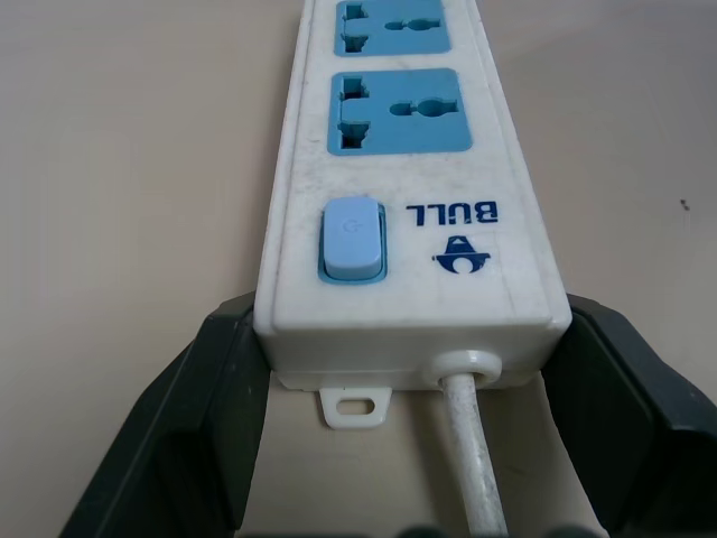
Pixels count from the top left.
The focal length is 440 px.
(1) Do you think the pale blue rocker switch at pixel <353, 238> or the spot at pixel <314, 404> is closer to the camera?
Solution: the pale blue rocker switch at pixel <353, 238>
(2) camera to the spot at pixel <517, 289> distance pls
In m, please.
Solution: 0.079 metres
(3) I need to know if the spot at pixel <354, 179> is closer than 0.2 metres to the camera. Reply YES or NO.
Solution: YES
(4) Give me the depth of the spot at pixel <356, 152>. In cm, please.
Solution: 10.2 centimetres
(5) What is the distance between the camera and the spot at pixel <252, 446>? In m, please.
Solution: 0.080 metres
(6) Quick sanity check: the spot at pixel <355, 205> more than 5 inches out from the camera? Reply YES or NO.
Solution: NO
